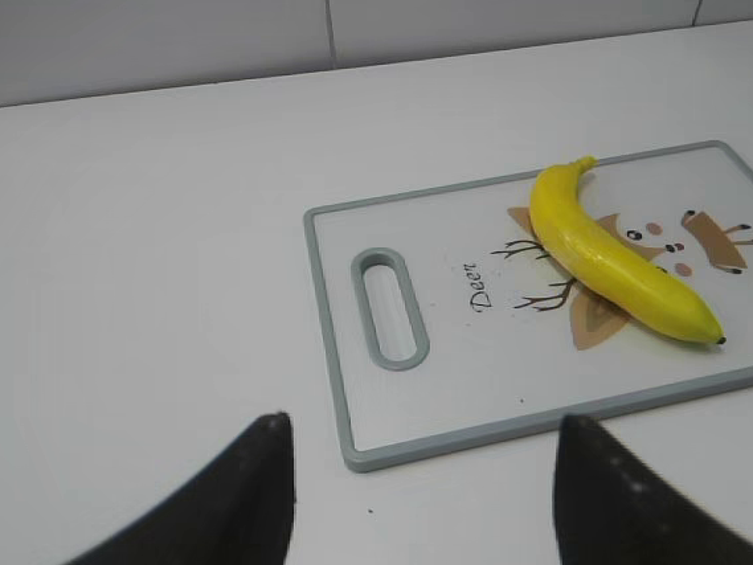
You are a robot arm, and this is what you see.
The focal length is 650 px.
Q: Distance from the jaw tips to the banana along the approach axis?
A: 311 millimetres
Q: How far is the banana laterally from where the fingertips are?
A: 131 millimetres to the right
